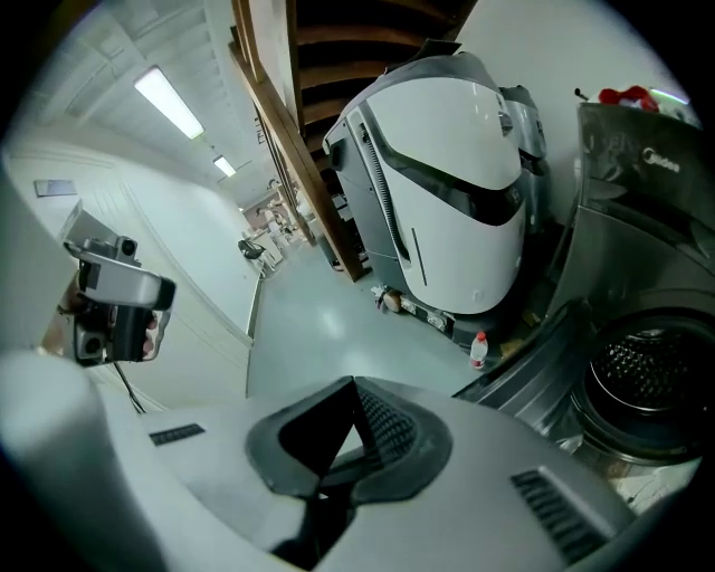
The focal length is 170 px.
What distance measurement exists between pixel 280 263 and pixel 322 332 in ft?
8.722

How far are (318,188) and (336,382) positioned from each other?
1.391 meters

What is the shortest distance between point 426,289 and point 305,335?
1.021 meters

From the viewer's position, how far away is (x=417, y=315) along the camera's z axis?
35.68 inches

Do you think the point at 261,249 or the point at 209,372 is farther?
the point at 261,249

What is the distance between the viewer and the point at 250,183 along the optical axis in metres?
3.060

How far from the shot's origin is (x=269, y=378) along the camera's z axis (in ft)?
3.542

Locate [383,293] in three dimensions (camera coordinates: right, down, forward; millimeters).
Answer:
(169, 10, 1102)

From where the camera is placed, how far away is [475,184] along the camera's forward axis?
329 millimetres

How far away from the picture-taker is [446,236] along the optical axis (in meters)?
0.454

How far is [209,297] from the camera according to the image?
122.4cm

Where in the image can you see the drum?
(654, 375)

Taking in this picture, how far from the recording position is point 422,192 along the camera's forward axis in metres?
0.417

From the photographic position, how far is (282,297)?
2036mm

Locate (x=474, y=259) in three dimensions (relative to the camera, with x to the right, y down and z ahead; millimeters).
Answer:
(353, -98, 450)

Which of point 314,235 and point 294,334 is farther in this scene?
point 314,235

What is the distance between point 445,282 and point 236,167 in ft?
14.485
